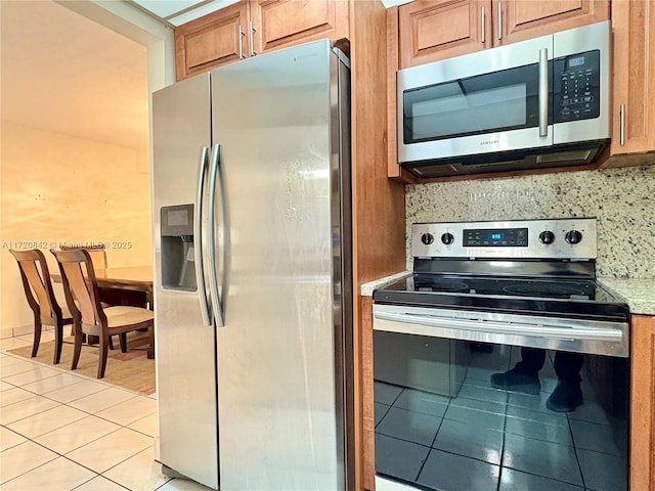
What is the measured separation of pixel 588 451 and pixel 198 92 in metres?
1.85

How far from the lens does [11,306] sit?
14.2 feet

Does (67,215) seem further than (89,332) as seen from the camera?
Yes

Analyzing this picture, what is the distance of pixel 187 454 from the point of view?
1.59 metres

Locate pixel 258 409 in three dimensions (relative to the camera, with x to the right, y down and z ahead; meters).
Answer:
(-0.26, 0.62, 1.39)

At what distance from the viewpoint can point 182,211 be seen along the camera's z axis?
1.54 m

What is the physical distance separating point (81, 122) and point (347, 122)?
4.14 meters

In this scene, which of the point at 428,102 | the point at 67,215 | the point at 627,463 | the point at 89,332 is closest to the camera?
the point at 627,463

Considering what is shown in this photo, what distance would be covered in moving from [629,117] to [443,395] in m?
1.16

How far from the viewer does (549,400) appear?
1.13 metres

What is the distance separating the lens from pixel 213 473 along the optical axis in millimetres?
1519

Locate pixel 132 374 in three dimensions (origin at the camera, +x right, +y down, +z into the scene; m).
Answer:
(-1.59, 1.06, 2.99)

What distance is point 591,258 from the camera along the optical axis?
159 centimetres

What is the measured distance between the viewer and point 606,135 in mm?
1296

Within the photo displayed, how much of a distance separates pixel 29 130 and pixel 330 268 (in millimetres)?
4960

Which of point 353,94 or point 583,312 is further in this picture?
point 353,94

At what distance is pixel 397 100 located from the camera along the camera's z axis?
164 centimetres

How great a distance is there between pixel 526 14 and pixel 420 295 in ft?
3.84

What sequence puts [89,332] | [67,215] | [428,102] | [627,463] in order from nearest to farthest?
[627,463] < [428,102] < [89,332] < [67,215]

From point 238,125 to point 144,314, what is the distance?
8.55 ft

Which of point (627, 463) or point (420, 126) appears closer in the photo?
point (627, 463)

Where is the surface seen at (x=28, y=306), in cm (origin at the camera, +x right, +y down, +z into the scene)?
(-368, 75, 449)

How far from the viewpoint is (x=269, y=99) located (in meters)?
1.34
